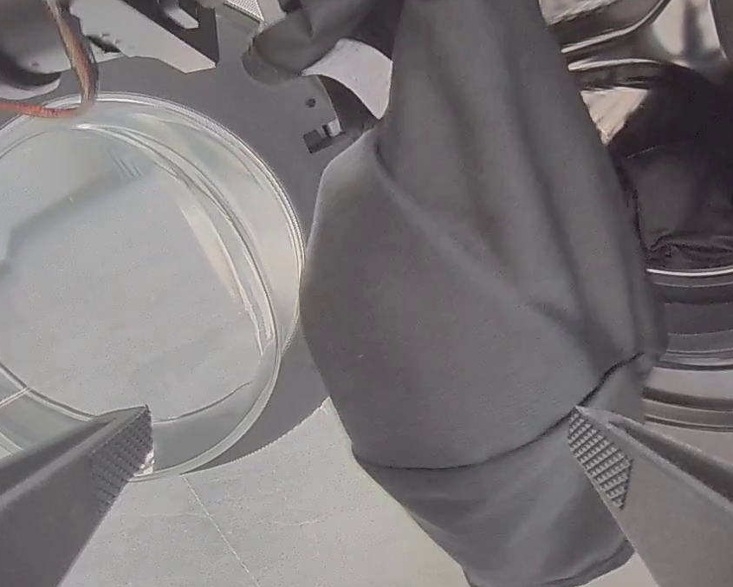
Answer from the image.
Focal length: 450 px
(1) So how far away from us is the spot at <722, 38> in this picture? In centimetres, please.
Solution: 33.1 centimetres.
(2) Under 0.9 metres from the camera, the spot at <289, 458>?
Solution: Yes.
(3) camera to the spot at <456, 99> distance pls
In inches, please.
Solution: Somewhere near 4.4 inches.
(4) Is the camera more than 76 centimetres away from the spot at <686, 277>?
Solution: No.
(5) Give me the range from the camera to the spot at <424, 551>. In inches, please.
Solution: The camera is 21.3 inches from the spot at <424, 551>.
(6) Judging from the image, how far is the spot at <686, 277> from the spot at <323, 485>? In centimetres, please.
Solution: 54.5 centimetres or so.
